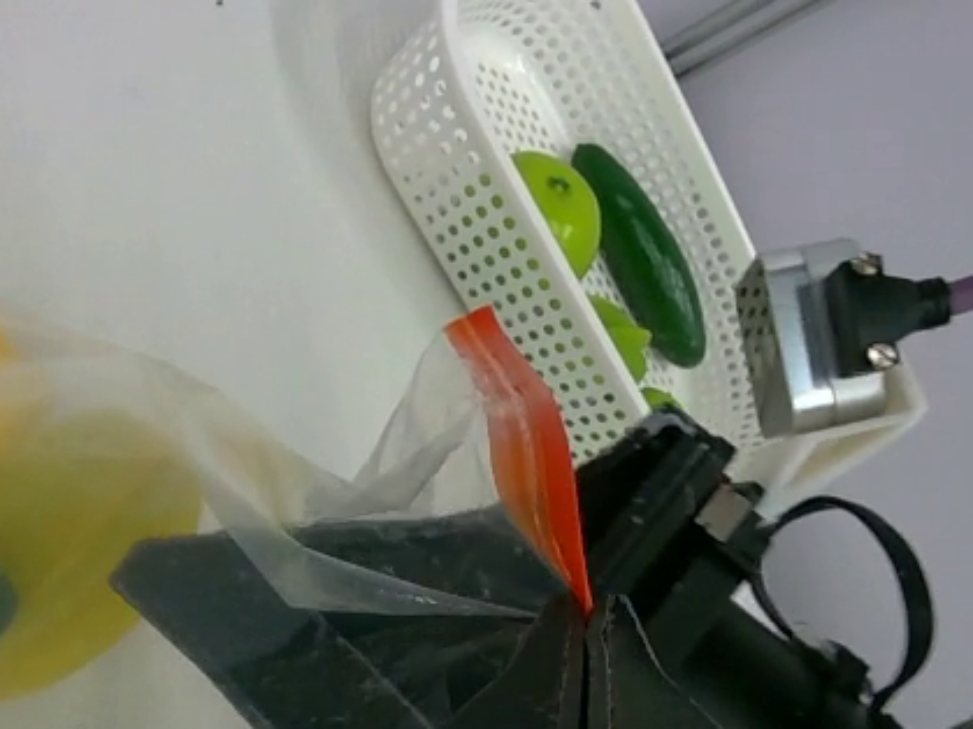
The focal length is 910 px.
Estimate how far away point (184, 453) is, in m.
0.326
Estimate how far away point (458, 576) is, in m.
0.174
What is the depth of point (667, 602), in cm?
17.2
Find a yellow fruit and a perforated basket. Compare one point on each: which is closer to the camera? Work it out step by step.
Yellow fruit: pixel (91, 484), depth ≈ 28.7 cm
Perforated basket: pixel (535, 54), depth ≈ 60.2 cm
Compare the depths: 28.7 < 60.2
Answer: yellow fruit
